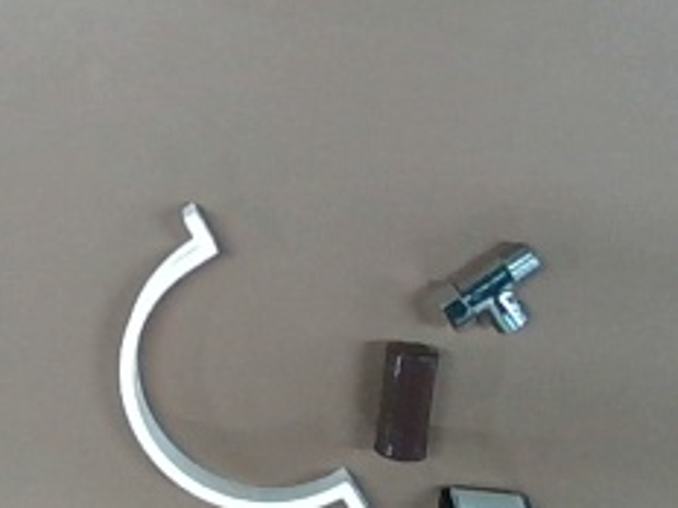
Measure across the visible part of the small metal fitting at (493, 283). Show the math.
Real span ≈ 4.3 cm
Endpoints: (485, 317), (504, 244)
Span in the image = √((504 − 485)² + (317 − 244)²) = 75 px
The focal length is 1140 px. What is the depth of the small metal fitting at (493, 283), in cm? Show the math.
Depth = focal length × real span ÷ span in the image = 1140 × 4.3 ÷ 75 = 65.4 cm
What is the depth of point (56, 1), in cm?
61.1
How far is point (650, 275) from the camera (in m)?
0.625
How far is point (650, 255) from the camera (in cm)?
62.3
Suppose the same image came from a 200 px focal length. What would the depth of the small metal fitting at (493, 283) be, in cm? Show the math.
Depth = focal length × real span ÷ span in the image = 200 × 4.3 ÷ 75 = 11.5 cm
